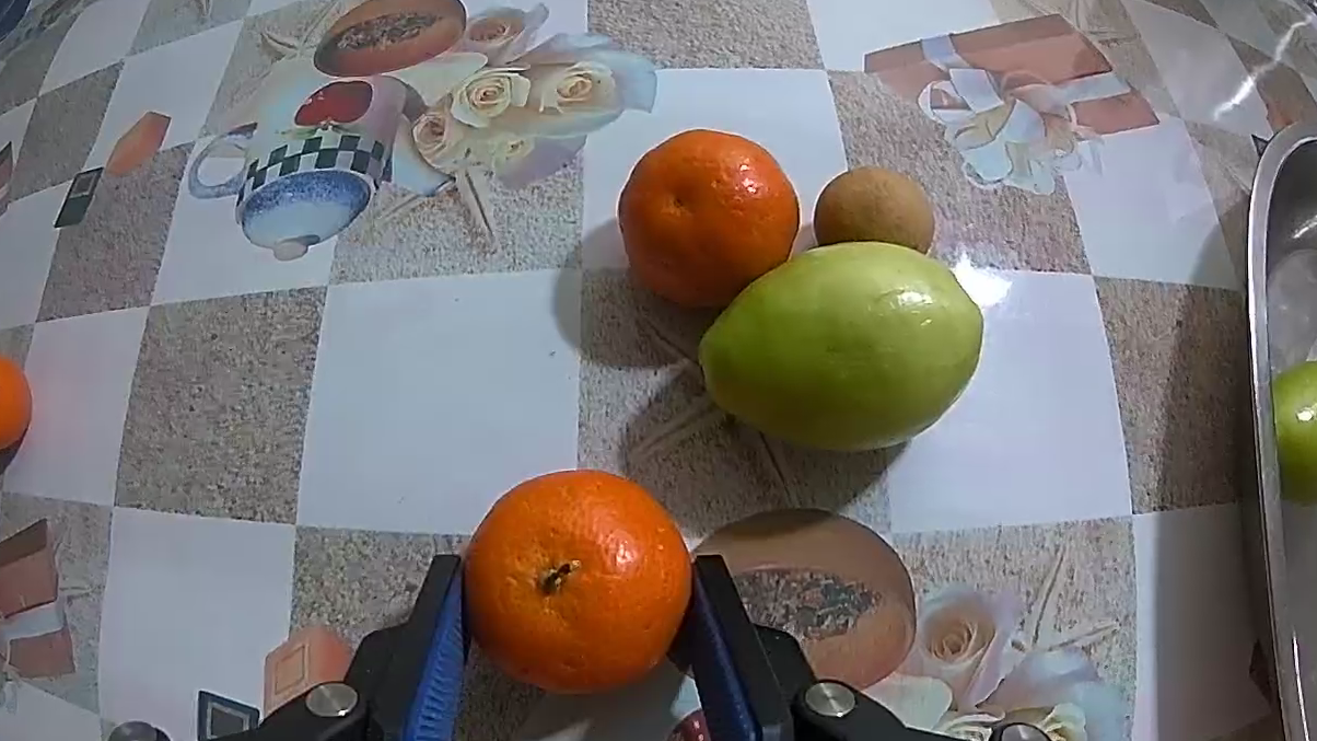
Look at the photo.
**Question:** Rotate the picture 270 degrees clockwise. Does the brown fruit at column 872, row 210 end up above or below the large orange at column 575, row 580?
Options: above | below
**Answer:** above

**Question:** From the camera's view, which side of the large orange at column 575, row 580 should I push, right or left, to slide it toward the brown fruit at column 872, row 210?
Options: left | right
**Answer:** left

